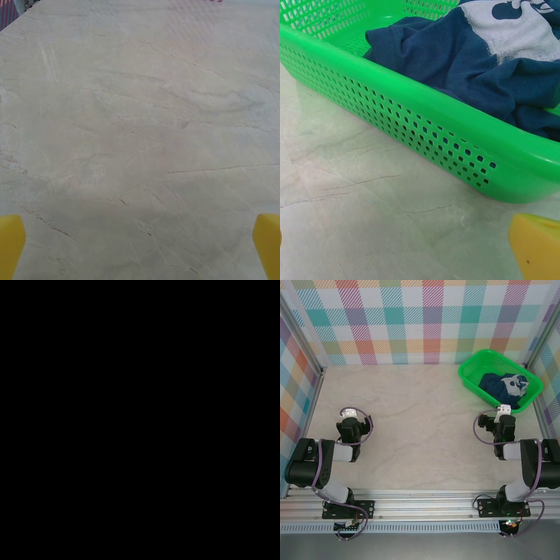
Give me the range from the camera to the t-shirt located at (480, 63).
17.9 cm

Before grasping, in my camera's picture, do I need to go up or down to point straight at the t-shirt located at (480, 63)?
Up

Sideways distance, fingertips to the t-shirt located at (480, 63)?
6.9 cm to the right

